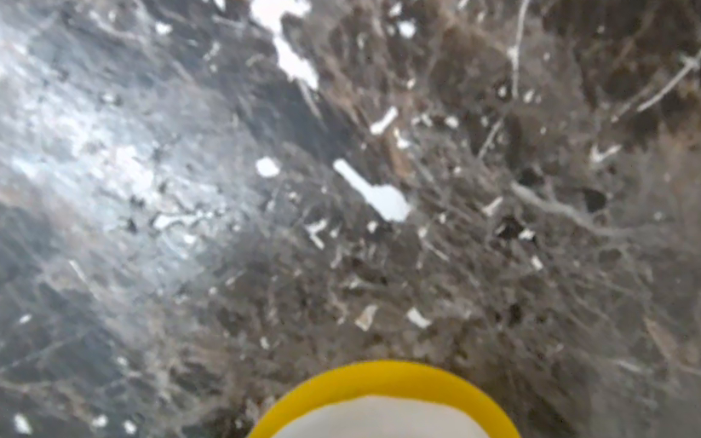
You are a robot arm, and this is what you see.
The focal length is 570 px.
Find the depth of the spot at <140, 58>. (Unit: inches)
I'd say 4in.
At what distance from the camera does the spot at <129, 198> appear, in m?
Maybe 0.10m.
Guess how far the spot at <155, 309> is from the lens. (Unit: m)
Depth: 0.10m.
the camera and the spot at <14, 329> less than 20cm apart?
Yes.
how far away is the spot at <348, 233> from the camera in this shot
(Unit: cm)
Maybe 10cm.
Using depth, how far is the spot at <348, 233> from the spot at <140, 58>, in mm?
Best guess: 41mm.
